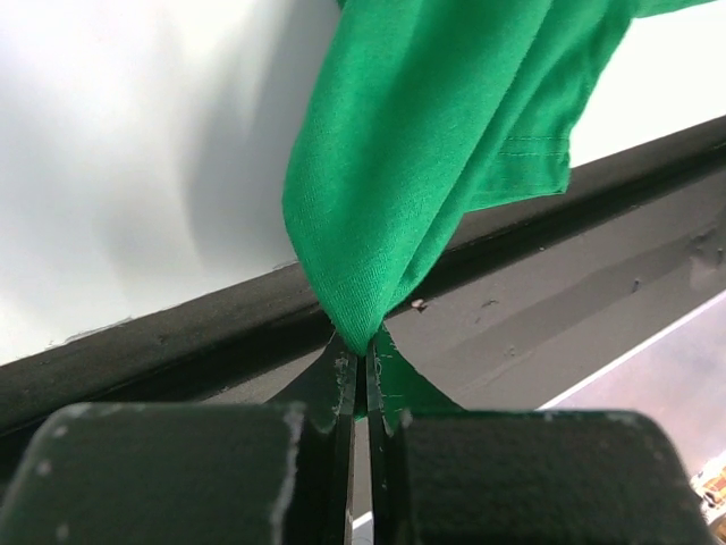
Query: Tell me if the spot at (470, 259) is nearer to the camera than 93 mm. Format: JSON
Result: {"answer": false}
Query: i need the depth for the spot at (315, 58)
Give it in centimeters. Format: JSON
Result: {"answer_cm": 12.6}
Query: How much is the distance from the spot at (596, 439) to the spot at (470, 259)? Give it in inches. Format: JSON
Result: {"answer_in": 6.9}
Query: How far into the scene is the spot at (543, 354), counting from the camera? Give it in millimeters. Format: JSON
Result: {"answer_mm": 257}
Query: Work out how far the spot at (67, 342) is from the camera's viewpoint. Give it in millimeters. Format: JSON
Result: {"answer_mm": 127}
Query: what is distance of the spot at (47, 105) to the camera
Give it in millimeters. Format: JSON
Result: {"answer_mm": 102}
